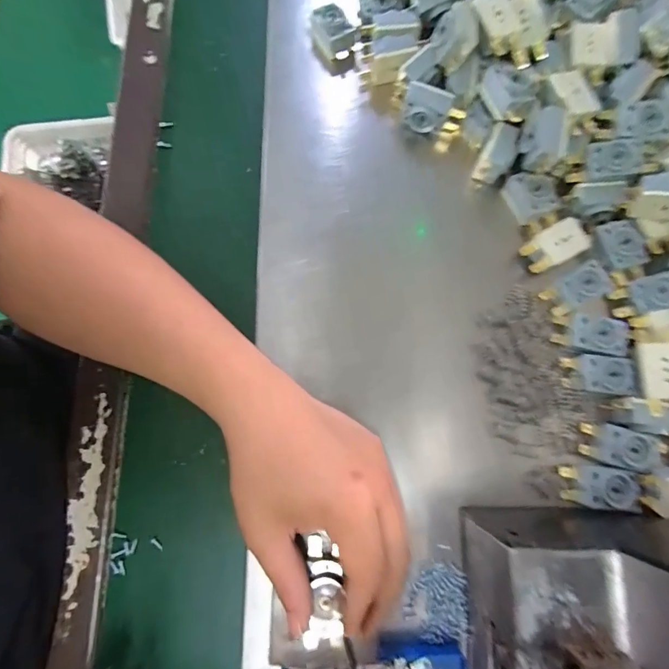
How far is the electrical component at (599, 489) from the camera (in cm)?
26.4
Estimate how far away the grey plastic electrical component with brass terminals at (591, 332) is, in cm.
28.3
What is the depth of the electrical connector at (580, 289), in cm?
29.0
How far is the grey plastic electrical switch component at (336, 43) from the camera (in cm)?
33.3
